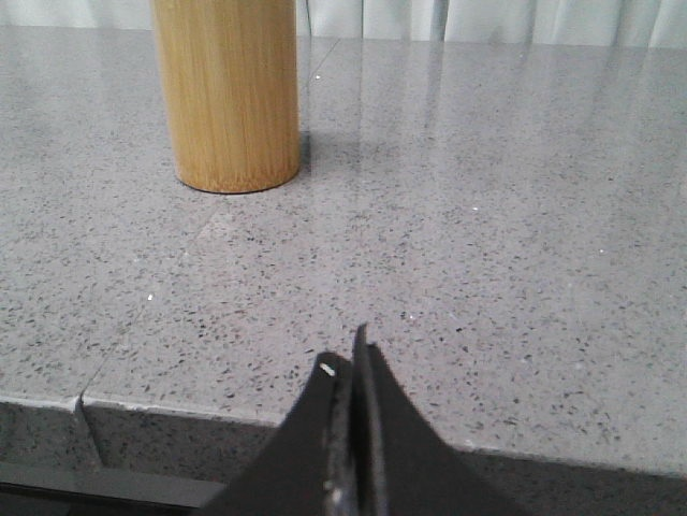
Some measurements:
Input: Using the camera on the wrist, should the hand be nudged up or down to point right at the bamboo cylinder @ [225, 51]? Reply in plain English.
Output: To aim directly at the bamboo cylinder @ [225, 51], the end effector must shift, in its own camera frame, up.
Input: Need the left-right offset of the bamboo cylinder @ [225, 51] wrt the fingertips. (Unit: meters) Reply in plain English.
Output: The sideways correction needed to align the end effector with the bamboo cylinder @ [225, 51] is 0.064 meters to the left.
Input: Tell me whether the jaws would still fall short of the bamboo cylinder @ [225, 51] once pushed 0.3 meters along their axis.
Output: Nope.
